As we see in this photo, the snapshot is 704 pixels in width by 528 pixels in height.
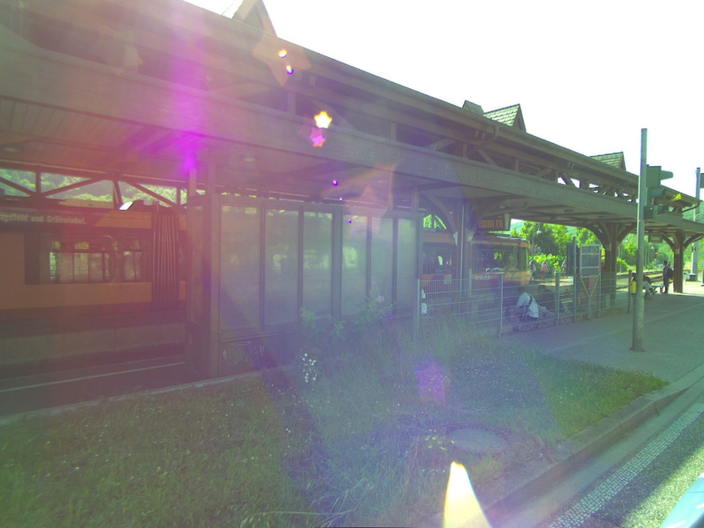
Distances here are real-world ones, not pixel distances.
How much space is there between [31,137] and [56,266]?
7.94 metres

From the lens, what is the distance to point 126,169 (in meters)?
7.17

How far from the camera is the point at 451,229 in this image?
10.6 m

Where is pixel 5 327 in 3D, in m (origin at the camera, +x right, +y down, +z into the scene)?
(-7.78, 1.37, 10.07)

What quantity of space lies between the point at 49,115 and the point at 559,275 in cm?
998

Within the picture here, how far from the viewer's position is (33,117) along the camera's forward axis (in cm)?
456

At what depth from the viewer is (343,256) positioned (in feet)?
21.4

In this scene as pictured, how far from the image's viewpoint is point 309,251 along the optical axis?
20.4 feet

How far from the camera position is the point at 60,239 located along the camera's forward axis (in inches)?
470

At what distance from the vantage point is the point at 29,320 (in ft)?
35.6

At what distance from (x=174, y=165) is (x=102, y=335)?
5413 mm

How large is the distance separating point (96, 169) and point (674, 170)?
32.2 feet

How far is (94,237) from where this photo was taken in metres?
12.4

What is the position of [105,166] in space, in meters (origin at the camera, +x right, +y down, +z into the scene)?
(-3.87, -1.48, 6.97)

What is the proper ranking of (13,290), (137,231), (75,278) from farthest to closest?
(137,231), (75,278), (13,290)

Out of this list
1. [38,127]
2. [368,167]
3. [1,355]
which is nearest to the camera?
[38,127]

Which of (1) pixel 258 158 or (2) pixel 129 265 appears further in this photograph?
(2) pixel 129 265

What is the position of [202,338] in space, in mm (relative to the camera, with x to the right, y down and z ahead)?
(-3958, 1906, 11751)

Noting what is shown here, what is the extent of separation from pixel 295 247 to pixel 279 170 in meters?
1.87

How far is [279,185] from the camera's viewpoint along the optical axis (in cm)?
897

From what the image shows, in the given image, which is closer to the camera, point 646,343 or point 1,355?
point 646,343

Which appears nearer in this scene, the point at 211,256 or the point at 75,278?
the point at 211,256

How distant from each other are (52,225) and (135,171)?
6371mm
